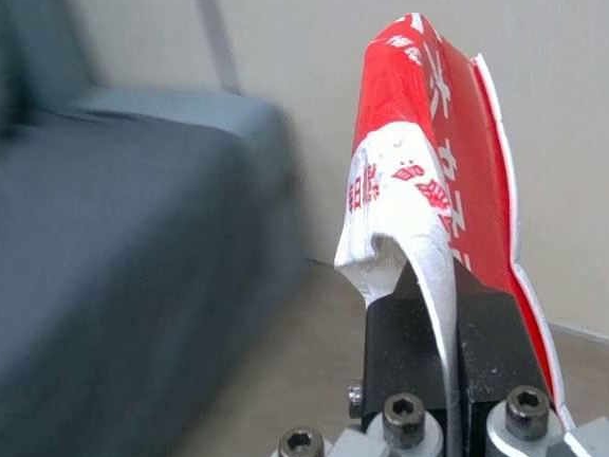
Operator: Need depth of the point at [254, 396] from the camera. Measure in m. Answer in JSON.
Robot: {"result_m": 0.891}
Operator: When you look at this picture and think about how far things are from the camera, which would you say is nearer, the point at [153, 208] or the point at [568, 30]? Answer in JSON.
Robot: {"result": "point at [568, 30]"}
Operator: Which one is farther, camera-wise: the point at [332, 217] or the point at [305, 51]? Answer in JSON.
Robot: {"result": "point at [332, 217]"}
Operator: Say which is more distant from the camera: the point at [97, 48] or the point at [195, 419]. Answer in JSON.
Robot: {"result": "point at [97, 48]"}
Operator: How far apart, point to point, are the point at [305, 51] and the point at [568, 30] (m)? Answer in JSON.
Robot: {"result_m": 0.402}
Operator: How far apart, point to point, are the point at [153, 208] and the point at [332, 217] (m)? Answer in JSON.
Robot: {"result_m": 0.348}
